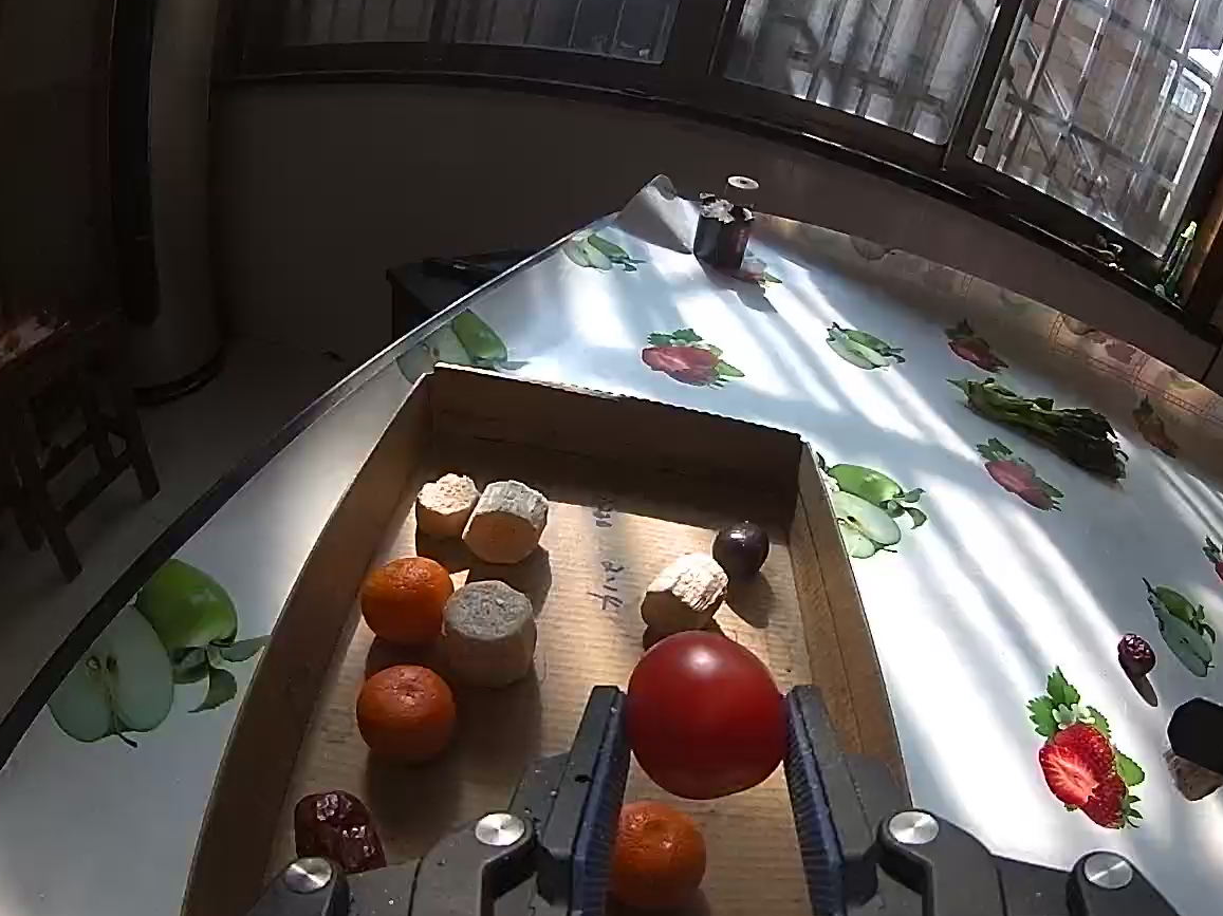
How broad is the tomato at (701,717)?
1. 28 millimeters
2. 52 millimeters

1

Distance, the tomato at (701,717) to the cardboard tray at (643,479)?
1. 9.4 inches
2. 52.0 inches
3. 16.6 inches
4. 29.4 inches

1

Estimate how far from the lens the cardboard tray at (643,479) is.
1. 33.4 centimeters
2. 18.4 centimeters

1

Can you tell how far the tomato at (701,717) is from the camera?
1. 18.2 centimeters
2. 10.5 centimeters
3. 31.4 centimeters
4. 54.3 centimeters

2

